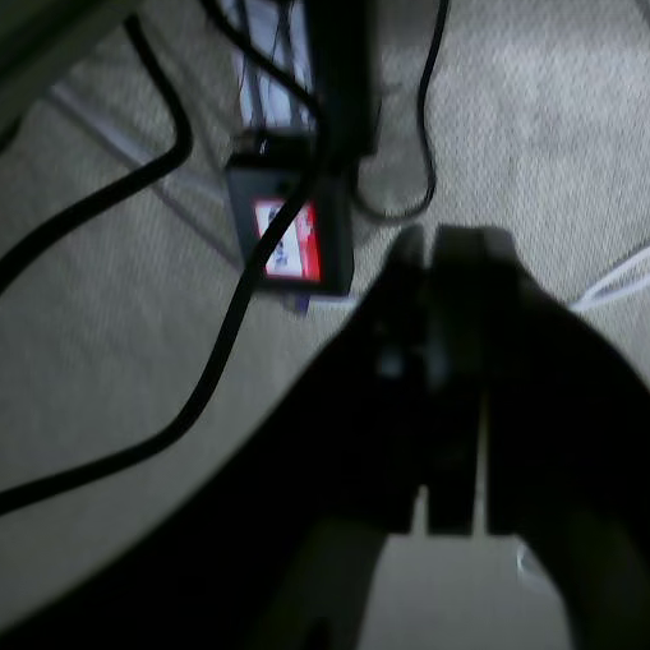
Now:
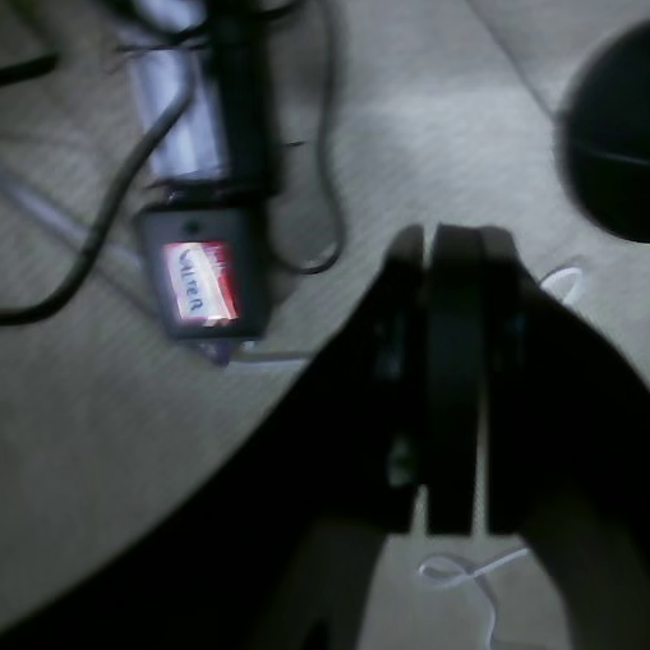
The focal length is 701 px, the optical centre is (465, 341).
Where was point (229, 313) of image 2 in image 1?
[311, 269]
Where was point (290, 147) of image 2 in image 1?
[387, 95]
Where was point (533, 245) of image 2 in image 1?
[628, 216]
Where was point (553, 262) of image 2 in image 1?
[646, 235]
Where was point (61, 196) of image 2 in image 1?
[141, 119]
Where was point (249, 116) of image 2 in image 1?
[348, 75]
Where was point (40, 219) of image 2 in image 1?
[118, 140]
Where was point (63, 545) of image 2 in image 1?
[130, 438]
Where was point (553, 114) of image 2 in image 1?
out of view
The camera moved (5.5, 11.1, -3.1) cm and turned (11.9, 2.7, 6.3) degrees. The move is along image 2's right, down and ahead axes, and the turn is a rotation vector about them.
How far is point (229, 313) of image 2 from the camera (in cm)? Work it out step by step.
Match in image 1: (311, 269)
Lens distortion: small
Without the rotation = (311, 269) rotated by (-11.9, -2.7, -6.3) degrees = (276, 434)
Parallax in y = 434 - 313 = 121 px
Pixels from centre = 434 - 341 = 93 px
Depth = (focal length * move down - pixels from centre * move ahead) / parallax = (701 * 11.1 - 93 * (-3.1)) / 121 = (7781.1 - (-288.3)) / 121 = 8069.4 / 121 = 66.7 cm
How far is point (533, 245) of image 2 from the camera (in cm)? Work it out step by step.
Match in image 1: (628, 216)
Lens distortion: small
Without the rotation = (628, 216) rotated by (-11.9, -2.7, -6.3) degrees = (585, 348)
Parallax in y = 348 - 245 = 103 px
Pixels from centre = 348 - 341 = 7 px
Depth = (focal length * move down - pixels from centre * move ahead) / parallax = (701 * 11.1 - 7 * (-3.1)) / 103 = (7781.1 - (-21.7)) / 103 = 7802.8 / 103 = 75.8 cm
